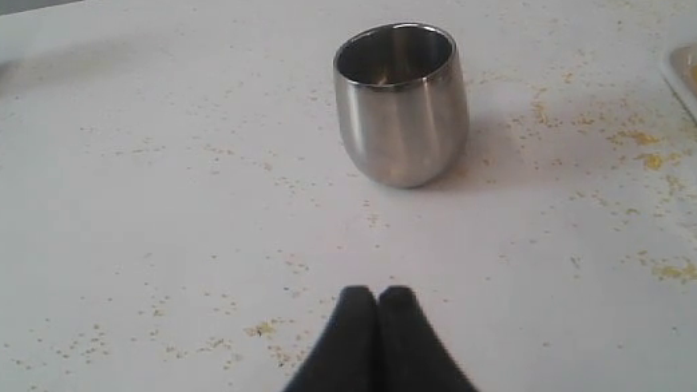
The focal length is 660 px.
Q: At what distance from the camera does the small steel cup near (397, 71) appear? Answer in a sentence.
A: From where the picture was taken, the small steel cup near (397, 71) is about 39.1 centimeters away.
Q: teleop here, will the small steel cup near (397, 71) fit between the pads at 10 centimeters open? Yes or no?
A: Yes
